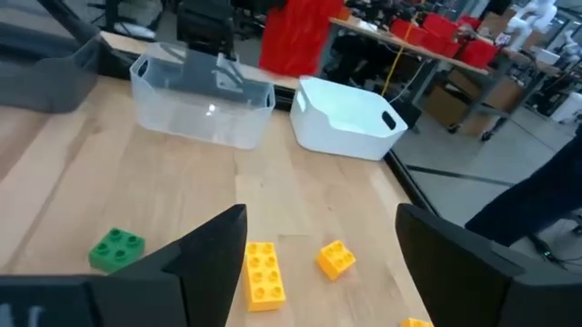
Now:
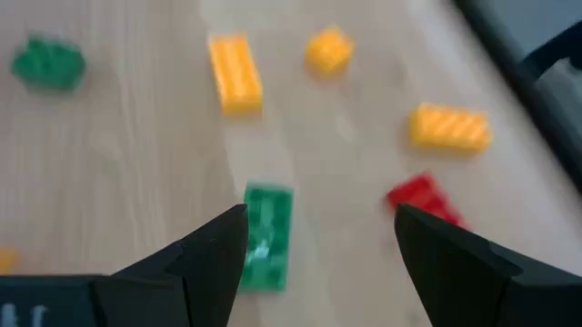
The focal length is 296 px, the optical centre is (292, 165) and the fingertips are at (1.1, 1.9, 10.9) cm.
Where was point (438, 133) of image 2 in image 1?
out of view
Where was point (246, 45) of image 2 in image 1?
[274, 253]
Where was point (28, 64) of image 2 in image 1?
[104, 249]
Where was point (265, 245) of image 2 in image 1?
out of view
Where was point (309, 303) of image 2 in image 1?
out of view
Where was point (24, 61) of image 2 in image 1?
[102, 247]
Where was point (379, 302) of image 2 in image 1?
out of view
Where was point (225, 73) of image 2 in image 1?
[255, 277]
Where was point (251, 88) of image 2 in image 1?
[276, 293]
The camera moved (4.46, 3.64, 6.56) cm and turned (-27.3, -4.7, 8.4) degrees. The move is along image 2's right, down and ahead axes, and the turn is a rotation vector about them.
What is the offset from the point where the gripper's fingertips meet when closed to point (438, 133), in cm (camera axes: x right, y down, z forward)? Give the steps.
Match in image 1: out of view, so can't triangulate
Estimated depth ≈ 22.9 cm
Right of the camera = (x − centre x) × depth / focal length = (438 − 292) × 22.9 / 296 = 11.3 cm
Down from the camera = (y − centre y) × depth / focal length = (133 − 165) × 22.9 / 296 = -2.5 cm
Offset = (right, down, depth) − fingertips = (11.3, -2.5, 22.9) − (1.1, 1.9, 10.9) = (10.2, -4.4, 12.0) cm
Between the fingers? no
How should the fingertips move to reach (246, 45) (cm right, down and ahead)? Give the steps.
Match in image 1: (274, 253)
Lens distortion: small
Corrected for the turn = (274, 253) rotated by (27.3, 4.7, -8.4) degrees = (301, 109)
Shift in y = 109 − 45 = 64 px
Pixels from centre = 109 − 165 = -56 px
Depth = (focal length × move down − pixels from centre × move ahead) / shift = (296 × 3.64 − (-56) × 6.56) / 64 = (1077.44 − (-367.36)) / 64 = 1444.8 / 64 = 22.6 cm
Right of the camera = (x − centre x) × depth / focal length = (246 − 292) × 22.6 / 296 = -3.5 cm
Down from the camera = (y − centre y) × depth / focal length = (45 − 165) × 22.6 / 296 = -9.2 cm
Offset = (right, down, depth) − fingertips = (-3.5, -9.2, 22.6) − (1.1, 1.9, 10.9) = (-4.6, -11.1, 11.7) cm
Between the fingers? no
